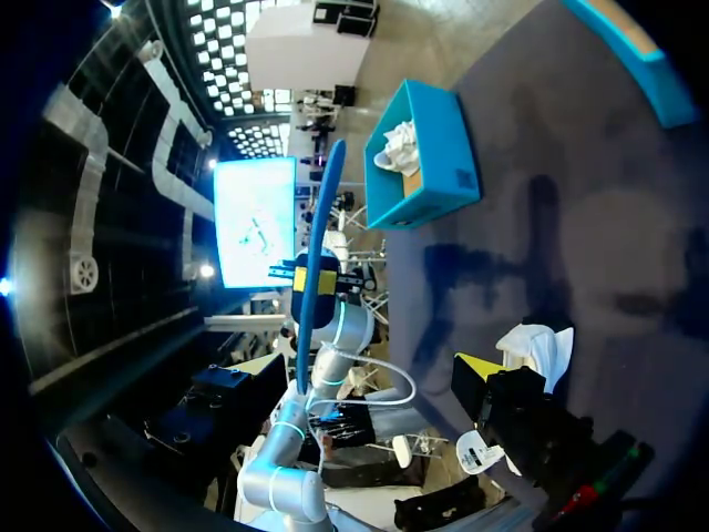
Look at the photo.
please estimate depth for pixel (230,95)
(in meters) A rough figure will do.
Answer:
Maybe 4.13 meters.
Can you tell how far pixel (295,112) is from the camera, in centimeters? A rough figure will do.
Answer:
Pixel (295,112) sits about 555 centimeters away.
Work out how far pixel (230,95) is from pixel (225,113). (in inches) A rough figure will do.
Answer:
That's roughly 34 inches.
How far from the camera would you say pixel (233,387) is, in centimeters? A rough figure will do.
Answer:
About 7 centimeters from the camera.
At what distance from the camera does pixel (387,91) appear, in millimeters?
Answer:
2682 millimeters, roughly.
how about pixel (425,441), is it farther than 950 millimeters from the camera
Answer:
Yes.
